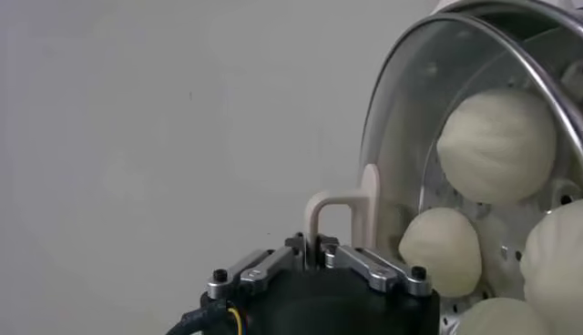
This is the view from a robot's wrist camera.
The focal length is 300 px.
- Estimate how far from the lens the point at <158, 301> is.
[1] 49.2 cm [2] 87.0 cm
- [1] 49.2 cm
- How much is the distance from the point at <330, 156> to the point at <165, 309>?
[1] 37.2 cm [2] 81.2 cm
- [1] 37.2 cm
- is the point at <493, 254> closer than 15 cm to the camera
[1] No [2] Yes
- [1] No
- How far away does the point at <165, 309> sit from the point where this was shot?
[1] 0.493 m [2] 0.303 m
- [1] 0.493 m
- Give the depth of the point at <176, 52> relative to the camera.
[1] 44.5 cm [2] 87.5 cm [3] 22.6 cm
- [1] 44.5 cm
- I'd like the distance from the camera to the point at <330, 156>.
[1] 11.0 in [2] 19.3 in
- [2] 19.3 in
